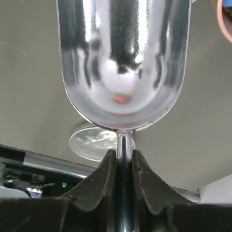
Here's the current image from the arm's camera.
Q: Between the metal scoop seen at column 123, row 52 and the point at column 54, row 180, which is at greater depth?
A) the metal scoop seen at column 123, row 52 B) the point at column 54, row 180
A: B
Q: From the camera, how far is the point at column 227, row 41?
A) 10.2 cm B) 18.7 cm C) 5.5 cm D) 3.0 cm
A: B
Q: If you measured from the camera, would the point at column 205, row 154 or the point at column 23, row 191 be closer?
A) the point at column 23, row 191 B) the point at column 205, row 154
A: B
Q: need distance the point at column 173, row 64 to the metal scoop seen at column 123, row 52
A) 2.4 cm B) 4.2 cm
A: A
Q: Would you say the point at column 162, row 5 sits under 7 cm away from the camera?
A) No B) Yes
A: A
Q: Which object has the greater depth, the point at column 25, row 70 or the point at column 173, row 64?
A) the point at column 25, row 70 B) the point at column 173, row 64
A: A
